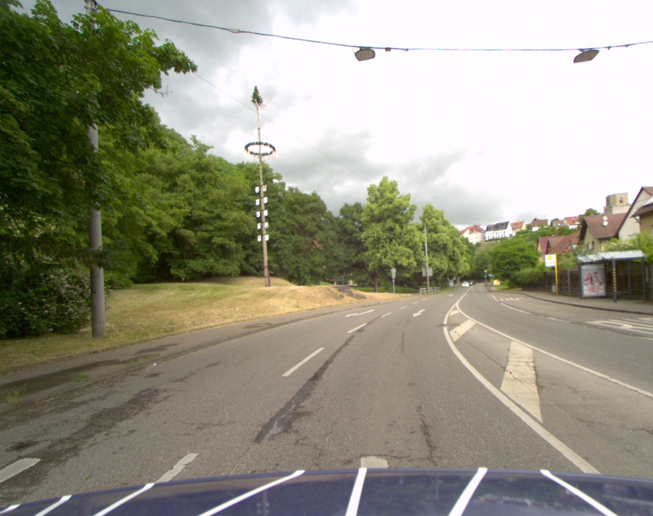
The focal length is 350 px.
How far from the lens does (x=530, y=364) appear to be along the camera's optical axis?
22.0ft

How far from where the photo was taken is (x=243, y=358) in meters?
8.75

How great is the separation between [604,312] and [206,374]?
55.7ft

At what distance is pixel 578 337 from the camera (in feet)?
31.3

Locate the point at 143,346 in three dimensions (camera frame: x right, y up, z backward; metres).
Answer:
(-5.22, -2.60, -10.72)

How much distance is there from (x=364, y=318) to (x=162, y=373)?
37.6 ft

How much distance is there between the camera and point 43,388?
657 cm

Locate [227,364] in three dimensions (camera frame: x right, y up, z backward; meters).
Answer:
(-2.20, -2.43, -8.13)

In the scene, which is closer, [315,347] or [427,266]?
[315,347]

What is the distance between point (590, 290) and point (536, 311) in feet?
19.9

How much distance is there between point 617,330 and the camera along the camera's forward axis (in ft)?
33.6

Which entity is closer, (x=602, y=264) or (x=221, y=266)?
(x=602, y=264)

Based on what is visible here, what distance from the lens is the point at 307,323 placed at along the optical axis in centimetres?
1634

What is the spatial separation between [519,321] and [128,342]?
46.3 feet

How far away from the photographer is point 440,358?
7.57m

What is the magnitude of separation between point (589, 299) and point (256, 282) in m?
33.5

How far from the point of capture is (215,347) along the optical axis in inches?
403

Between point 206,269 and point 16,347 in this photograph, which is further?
point 206,269

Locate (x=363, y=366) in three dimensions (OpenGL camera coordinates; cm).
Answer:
(82, -230, -734)

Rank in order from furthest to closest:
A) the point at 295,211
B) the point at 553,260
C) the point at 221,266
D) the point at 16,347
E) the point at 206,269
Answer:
the point at 295,211 > the point at 206,269 > the point at 221,266 > the point at 553,260 > the point at 16,347

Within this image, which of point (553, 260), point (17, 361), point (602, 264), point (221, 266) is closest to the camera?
point (17, 361)

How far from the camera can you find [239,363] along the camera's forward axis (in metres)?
8.17

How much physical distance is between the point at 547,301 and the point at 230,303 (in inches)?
845
